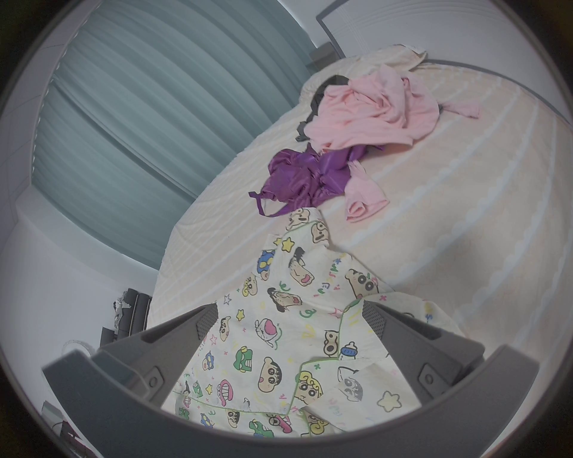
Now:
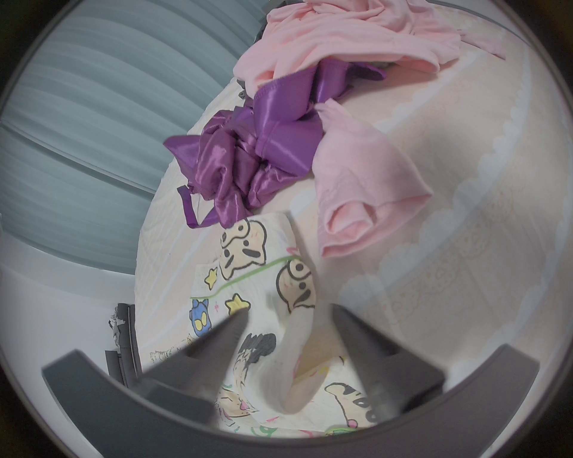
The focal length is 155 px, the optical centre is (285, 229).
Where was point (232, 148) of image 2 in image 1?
[310, 177]
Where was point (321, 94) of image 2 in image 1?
[351, 157]
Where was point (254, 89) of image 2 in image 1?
[318, 148]
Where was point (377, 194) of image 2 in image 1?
[368, 201]
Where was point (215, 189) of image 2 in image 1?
[299, 193]
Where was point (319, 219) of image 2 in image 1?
[345, 208]
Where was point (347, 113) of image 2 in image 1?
[361, 168]
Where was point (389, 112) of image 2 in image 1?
[381, 168]
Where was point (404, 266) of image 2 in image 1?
[377, 226]
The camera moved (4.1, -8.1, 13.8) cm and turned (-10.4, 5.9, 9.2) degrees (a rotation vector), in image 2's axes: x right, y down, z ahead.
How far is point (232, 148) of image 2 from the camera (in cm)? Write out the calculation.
Match in image 1: (310, 177)
Lens distortion: too large to triangulate
Estimated depth ≈ 10.8 cm
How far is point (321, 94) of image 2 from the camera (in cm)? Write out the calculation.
Match in image 1: (351, 157)
Lens distortion: too large to triangulate
Estimated depth ≈ 10.6 cm
